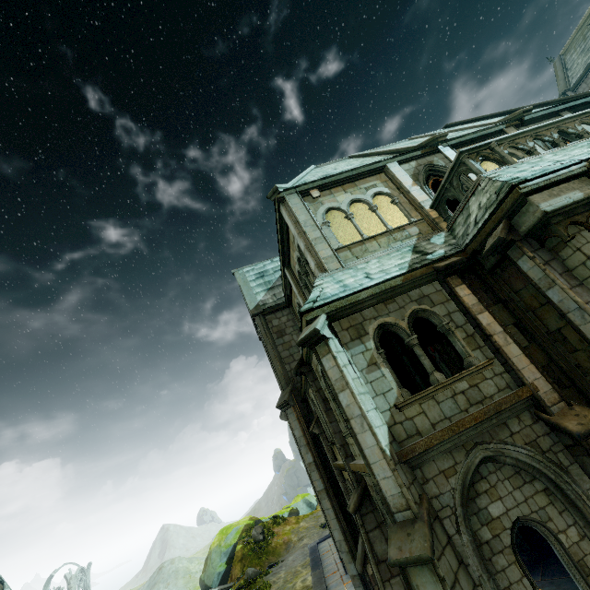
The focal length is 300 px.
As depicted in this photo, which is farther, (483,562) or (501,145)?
(501,145)

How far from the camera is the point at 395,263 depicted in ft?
28.4

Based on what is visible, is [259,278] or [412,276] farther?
[259,278]

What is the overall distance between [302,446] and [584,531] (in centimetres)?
1094

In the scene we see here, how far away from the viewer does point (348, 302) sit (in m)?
7.40

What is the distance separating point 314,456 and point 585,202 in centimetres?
1381

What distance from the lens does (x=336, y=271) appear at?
363 inches

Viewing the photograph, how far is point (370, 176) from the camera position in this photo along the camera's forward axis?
1180cm

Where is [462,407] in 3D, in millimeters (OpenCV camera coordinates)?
(3658, 2449, 6449)

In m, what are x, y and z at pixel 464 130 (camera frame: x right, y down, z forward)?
(8.77, -8.53, 15.30)

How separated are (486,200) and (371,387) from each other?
220 inches

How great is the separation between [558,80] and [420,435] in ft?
142

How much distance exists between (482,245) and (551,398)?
149 inches

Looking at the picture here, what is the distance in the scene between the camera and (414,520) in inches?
205

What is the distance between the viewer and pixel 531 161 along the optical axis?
316 inches

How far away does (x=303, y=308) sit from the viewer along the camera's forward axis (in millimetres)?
7273

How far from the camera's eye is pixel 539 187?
627 centimetres

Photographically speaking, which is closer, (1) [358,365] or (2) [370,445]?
(2) [370,445]

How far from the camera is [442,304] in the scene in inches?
303

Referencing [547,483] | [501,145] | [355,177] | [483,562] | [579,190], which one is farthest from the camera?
[355,177]

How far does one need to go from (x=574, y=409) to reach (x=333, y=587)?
1532 centimetres

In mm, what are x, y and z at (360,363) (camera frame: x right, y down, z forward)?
(1554, 1619, 6953)

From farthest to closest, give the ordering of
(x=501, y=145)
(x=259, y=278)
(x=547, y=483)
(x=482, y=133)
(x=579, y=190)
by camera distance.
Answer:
(x=259, y=278) > (x=482, y=133) > (x=501, y=145) > (x=579, y=190) > (x=547, y=483)
